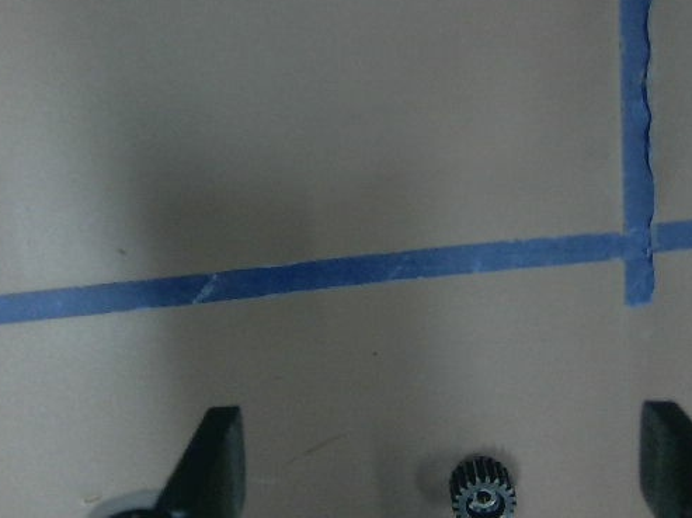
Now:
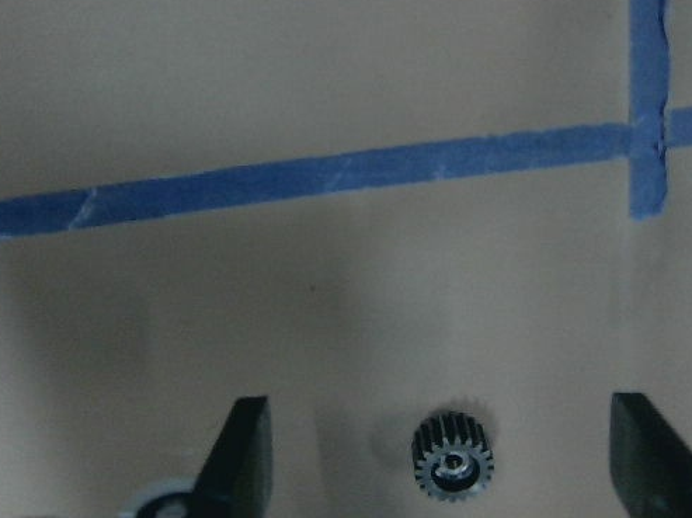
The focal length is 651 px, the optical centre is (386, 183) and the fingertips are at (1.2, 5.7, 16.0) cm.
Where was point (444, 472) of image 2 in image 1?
[475, 505]
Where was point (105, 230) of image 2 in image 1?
[221, 305]
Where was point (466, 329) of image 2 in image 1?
[495, 389]
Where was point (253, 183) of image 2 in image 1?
[333, 272]
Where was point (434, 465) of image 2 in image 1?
[468, 499]
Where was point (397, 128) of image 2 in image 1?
[445, 233]
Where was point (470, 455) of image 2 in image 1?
[497, 492]
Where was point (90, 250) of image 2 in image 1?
[208, 319]
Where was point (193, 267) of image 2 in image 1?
[284, 335]
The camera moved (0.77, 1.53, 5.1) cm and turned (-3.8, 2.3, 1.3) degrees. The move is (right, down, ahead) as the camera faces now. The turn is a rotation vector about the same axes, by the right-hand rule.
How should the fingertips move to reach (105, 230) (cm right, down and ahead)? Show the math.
In image 1: (221, 305)
Lens distortion: small
Corrected for the turn = (221, 305) rotated by (3.8, -2.3, -1.3) degrees = (197, 266)
Disparity in x = 197 - 105 = 92 px
Pixels from centre = 197 - 386 = -189 px
Depth = (focal length * move right - pixels from centre * move ahead) / disparity = (651 * 0.77 - (-189) * 5.1) / 92 = (501.27 - (-963.9)) / 92 = 1465.17 / 92 = 15.9 cm
Right of the camera = (x - centre x) * depth / focal length = (105 - 386) * 15.9 / 651 = -6.9 cm
Down from the camera = (y - centre y) * depth / focal length = (230 - 183) * 15.9 / 651 = 1.1 cm
From the fingertips = (right, down, depth) - fingertips = (-6.9, 1.1, 15.9) - (1.2, 5.7, 16.0) = (-8.1, -4.6, -0.1) cm
Between the fingers? no
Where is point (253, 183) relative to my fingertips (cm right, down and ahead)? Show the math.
In image 1: (333, 272)
Lens distortion: small
Corrected for the turn = (333, 272) rotated by (3.8, -2.3, -1.3) degrees = (309, 230)
Disparity in x = 309 - 253 = 56 px
Pixels from centre = 309 - 386 = -77 px
Depth = (focal length * move right - pixels from centre * move ahead) / disparity = (651 * 0.77 - (-77) * 5.1) / 56 = (501.27 - (-392.7)) / 56 = 893.97 / 56 = 16.0 cm
Right of the camera = (x - centre x) * depth / focal length = (253 - 386) * 16.0 / 651 = -3.3 cm
Down from the camera = (y - centre y) * depth / focal length = (183 - 183) * 16.0 / 651 = 0.0 cm
From the fingertips = (right, down, depth) - fingertips = (-3.3, 0.0, 16.0) - (1.2, 5.7, 16.0) = (-4.5, -5.7, 0.0) cm
Between the fingers? no
